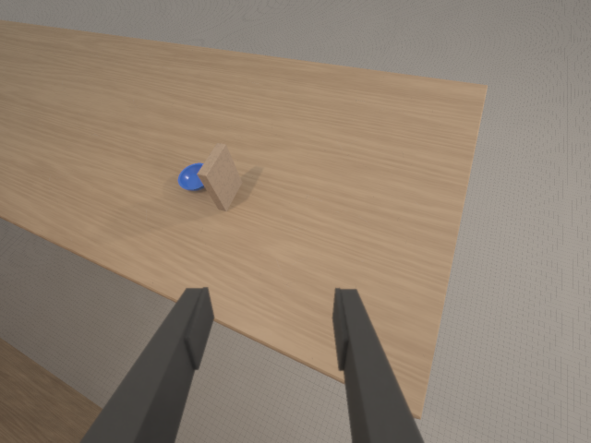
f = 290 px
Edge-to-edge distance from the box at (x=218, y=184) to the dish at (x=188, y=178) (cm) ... 3
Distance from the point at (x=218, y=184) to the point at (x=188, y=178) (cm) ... 10
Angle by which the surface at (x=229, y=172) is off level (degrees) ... 90
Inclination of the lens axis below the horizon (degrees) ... 58
